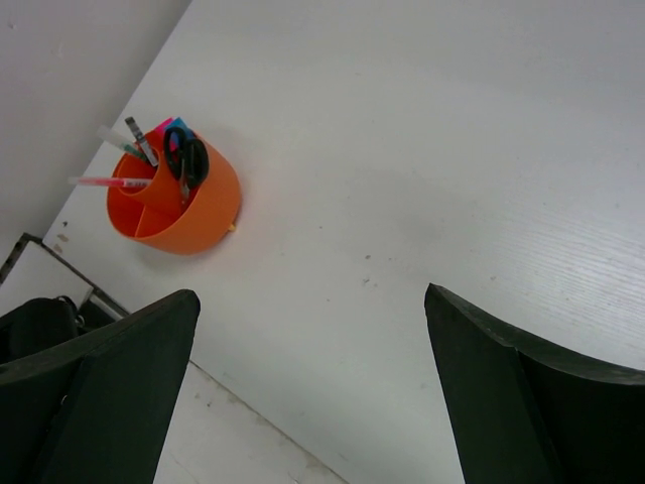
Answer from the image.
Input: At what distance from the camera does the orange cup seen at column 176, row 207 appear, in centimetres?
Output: 47.0 centimetres
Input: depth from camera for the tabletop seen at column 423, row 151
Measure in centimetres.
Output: 45.5 centimetres
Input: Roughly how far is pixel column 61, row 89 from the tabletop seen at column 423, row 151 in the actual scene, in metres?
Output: 0.579 metres
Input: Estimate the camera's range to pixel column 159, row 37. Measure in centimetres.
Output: 71.8 centimetres
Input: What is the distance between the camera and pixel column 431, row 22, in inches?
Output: 19.9 inches
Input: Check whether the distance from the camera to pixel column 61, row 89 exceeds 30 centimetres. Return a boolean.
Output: True
